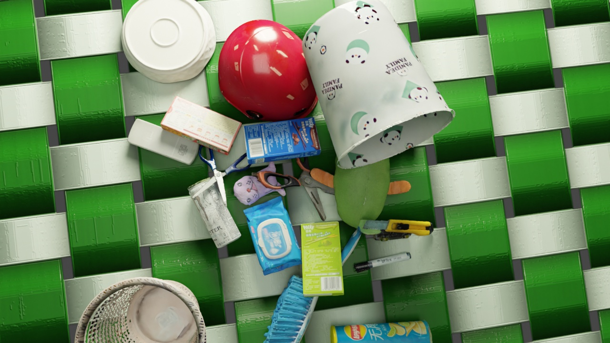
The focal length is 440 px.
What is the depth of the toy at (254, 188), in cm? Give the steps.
Opposite edges: (234, 195), (276, 179)
True size ≈ 9.8 cm
Size in the image = √((276 - 234)² + (195 - 179)²) = 45 px
Distance = focal length · true size / size in the image = 440 · 9.8 / 45 = 95.8 cm
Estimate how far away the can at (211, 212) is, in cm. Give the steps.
Opposite edges: (200, 181), (228, 244)
True size ≈ 14.9 cm
Size in the image = √((228 - 200)² + (244 - 181)²) = 69 px
Distance = focal length · true size / size in the image = 440 · 14.9 / 69 = 95.0 cm
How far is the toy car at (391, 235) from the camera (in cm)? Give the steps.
Opposite edges: (374, 235), (410, 235)
True size ≈ 8.1 cm
Size in the image = 410 - 374 = 36 px
Distance = focal length · true size / size in the image = 440 · 8.1 / 36 = 99.0 cm
